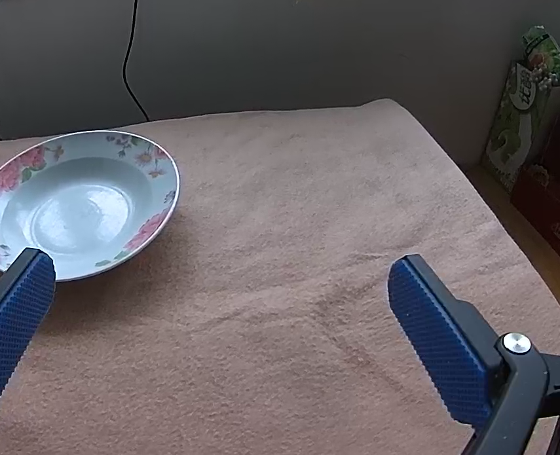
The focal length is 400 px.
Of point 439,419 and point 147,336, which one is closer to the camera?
point 439,419

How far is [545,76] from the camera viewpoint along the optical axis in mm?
579

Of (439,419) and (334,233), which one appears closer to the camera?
(439,419)

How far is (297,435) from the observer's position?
0.204 m

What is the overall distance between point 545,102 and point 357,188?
521 millimetres

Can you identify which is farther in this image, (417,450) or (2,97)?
(2,97)

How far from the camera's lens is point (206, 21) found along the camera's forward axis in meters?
0.483

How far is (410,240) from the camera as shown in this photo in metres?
0.313

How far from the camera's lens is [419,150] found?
40.2 centimetres

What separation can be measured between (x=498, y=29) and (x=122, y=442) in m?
0.795

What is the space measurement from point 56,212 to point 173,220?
0.105 m

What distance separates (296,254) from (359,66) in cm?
41.7

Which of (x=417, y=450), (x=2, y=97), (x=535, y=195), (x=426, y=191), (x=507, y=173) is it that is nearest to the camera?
(x=417, y=450)

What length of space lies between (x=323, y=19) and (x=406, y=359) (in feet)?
1.564

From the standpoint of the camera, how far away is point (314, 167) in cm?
37.6

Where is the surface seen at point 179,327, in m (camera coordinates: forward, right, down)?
(0.249, -0.062, 0.066)

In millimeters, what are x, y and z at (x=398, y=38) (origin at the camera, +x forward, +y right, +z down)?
(576, 200, -289)

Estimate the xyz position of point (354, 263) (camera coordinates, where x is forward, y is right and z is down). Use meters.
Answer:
(0.294, 0.055, 0.028)

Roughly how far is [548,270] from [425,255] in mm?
492

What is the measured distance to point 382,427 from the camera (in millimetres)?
208

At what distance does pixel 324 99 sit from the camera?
621 millimetres

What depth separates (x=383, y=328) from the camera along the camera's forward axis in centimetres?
25.4

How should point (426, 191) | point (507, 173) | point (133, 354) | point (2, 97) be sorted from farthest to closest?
point (507, 173) > point (2, 97) > point (426, 191) > point (133, 354)
